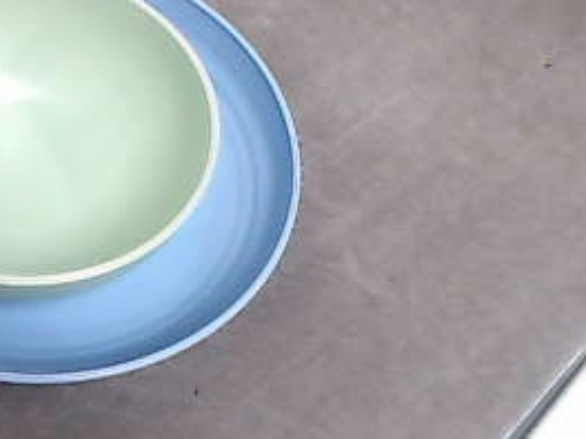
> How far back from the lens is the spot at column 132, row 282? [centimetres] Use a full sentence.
In camera coordinates, the spot at column 132, row 282 has a depth of 39.9 cm.
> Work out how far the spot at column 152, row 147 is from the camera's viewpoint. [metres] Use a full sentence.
Along the camera's viewing axis, the spot at column 152, row 147 is 0.421 m out.
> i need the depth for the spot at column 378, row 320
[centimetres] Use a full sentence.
The spot at column 378, row 320 sits 42.2 cm from the camera.
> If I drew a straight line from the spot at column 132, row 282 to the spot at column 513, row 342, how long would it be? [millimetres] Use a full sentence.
The spot at column 132, row 282 and the spot at column 513, row 342 are 164 mm apart.
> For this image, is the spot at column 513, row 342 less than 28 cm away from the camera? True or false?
False
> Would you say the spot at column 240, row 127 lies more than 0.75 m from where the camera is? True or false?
False
